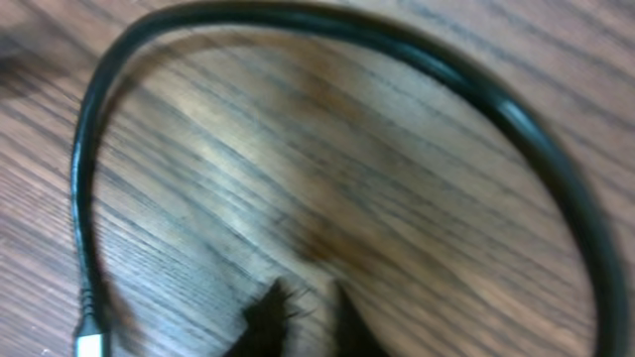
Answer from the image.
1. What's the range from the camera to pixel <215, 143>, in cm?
I'd say 10.3 centimeters.
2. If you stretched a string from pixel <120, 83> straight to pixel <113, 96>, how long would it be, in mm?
approx 5 millimeters
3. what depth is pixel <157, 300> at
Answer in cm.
About 11.7 centimeters.
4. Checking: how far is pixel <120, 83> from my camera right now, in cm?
10.0 centimeters from the camera.
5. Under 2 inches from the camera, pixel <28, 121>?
nope
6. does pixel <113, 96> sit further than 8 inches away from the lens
nope
